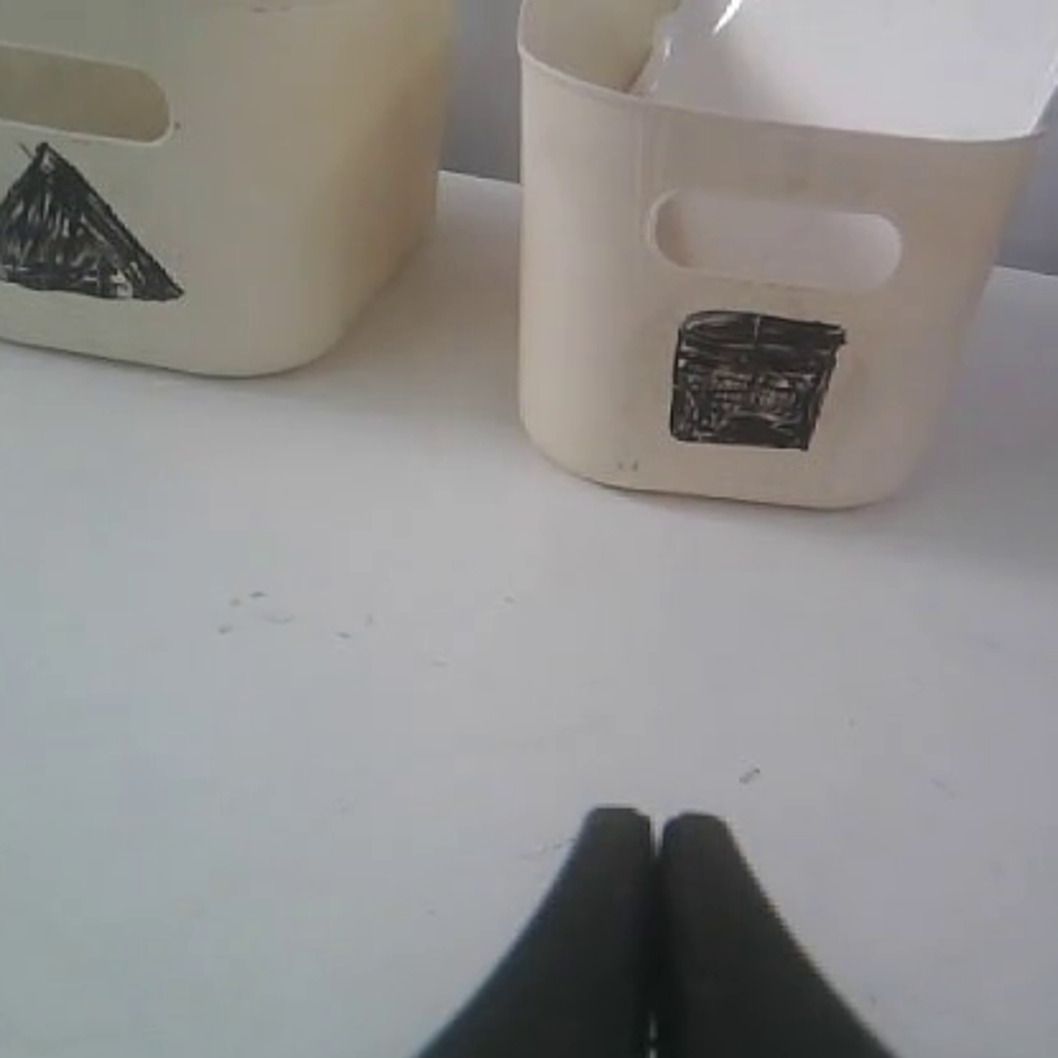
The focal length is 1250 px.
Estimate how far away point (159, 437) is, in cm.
49.5
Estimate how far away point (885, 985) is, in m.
0.32
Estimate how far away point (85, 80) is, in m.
0.43
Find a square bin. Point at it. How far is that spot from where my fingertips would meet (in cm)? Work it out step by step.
Where the fingertips would meet: pixel (648, 909), depth ≈ 12.0 cm
Square bin: pixel (760, 332), depth ≈ 41.9 cm
Ahead = object depth - fingertip depth = 41.9 - 12.0 = 29.9 cm
Right of the fingertips ≈ 3.6 cm
Down from the fingertips ≈ -11.3 cm
Total distance = sqrt(ahead^2 + right^2 + down^2) = sqrt(29.9^2 + 3.6^2 + (-11.3)^2) = 32.2 cm
